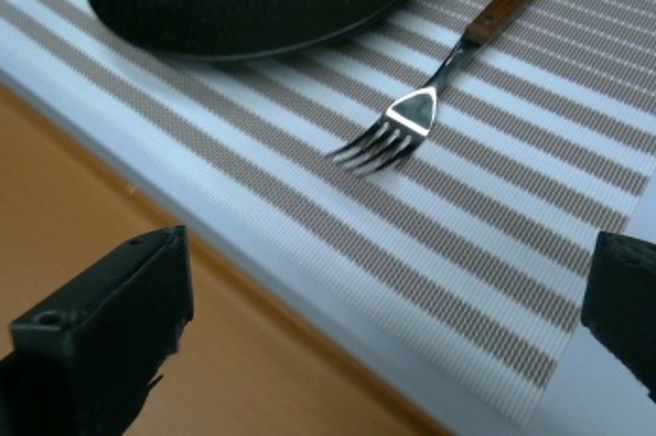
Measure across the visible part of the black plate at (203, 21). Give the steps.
Real span ≈ 13.8 cm
Edge pixels: (104, 22), (369, 22)
Span in pixels = 369 - 104 = 265 px
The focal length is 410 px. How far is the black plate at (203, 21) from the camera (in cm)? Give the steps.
Depth = focal length * real span / span in pixels = 410 * 13.8 / 265 = 21.4 cm
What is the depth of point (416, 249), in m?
0.165
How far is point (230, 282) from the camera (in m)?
0.159
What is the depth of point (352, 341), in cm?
15.1
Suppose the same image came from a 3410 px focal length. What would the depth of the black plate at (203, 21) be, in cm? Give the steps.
Depth = focal length * real span / span in pixels = 3410 * 13.8 / 265 = 177.6 cm
